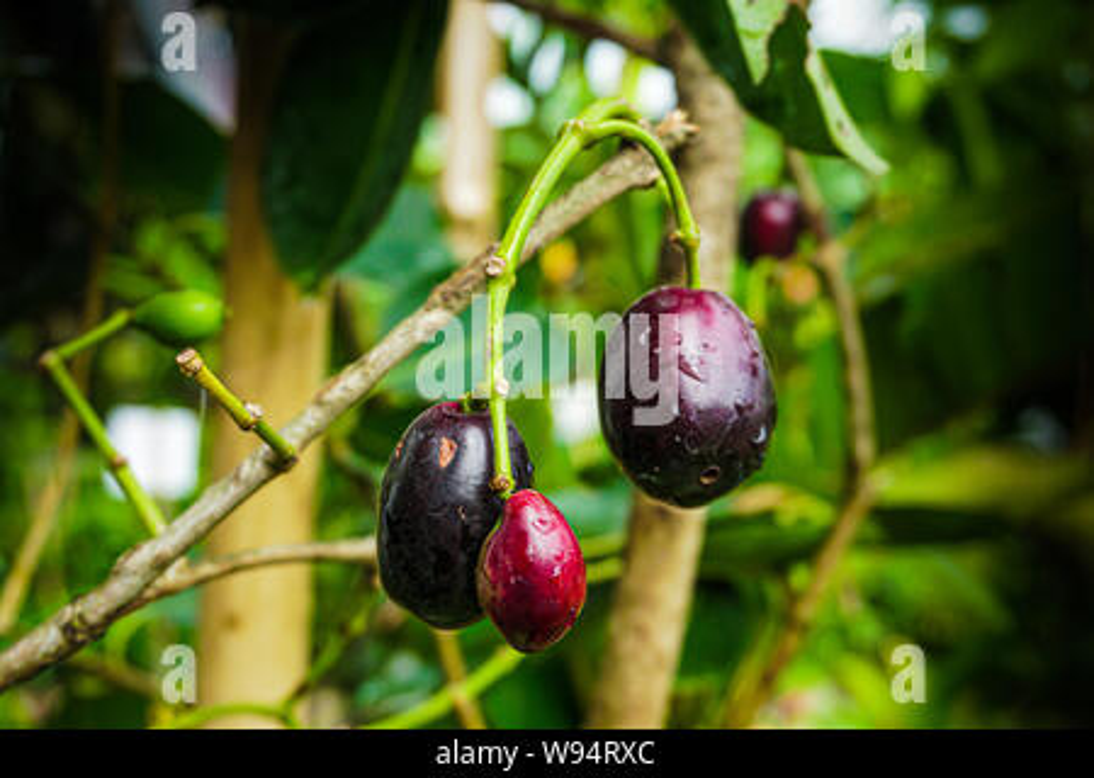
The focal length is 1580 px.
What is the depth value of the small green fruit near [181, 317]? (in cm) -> Looking through the camera, the small green fruit near [181, 317] is about 21.9 cm away.
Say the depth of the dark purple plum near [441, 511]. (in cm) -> The dark purple plum near [441, 511] has a depth from the camera of 18.8 cm.
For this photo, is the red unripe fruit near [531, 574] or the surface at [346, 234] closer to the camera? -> Between the surface at [346, 234] and the red unripe fruit near [531, 574], the nearer to the camera turns out to be the red unripe fruit near [531, 574].
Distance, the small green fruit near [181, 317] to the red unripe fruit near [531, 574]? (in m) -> The direct distance between the small green fruit near [181, 317] and the red unripe fruit near [531, 574] works out to 0.072 m.
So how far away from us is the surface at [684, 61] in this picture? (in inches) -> The surface at [684, 61] appears at a camera distance of 9.9 in.
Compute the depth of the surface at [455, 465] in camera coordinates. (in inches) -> From where the picture was taken, the surface at [455, 465] is about 7.4 in away.
